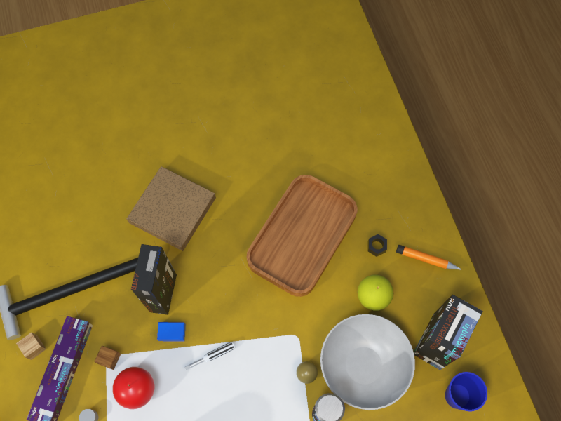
Q1. I'd like the distance from the camera to the ball located at x=306, y=372. Measure in metres. Digits only.
A1. 1.30

Q2. Using depth, how far is pixel x=290, y=268 from the can located at x=328, y=408? Measure in metres. Digits only.
A2. 0.33

Q3. Which is closer to the camera if you compare the marker located at x=426, y=257 and the can located at x=328, y=408?
A3. can

Q4. Does pixel x=27, y=318 fall at a range of less than 0.7 m from the camera?
A4. No

